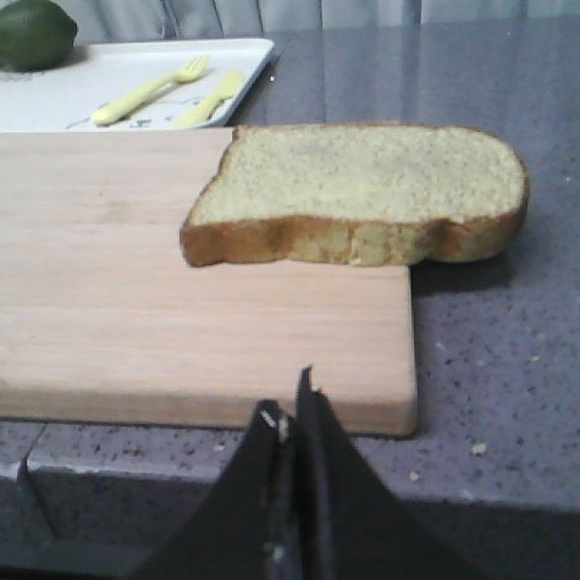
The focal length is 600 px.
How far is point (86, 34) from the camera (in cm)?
75.6
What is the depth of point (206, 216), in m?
0.25
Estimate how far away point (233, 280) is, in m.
0.24
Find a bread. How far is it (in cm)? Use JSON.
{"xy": [360, 194], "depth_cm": 25.8}
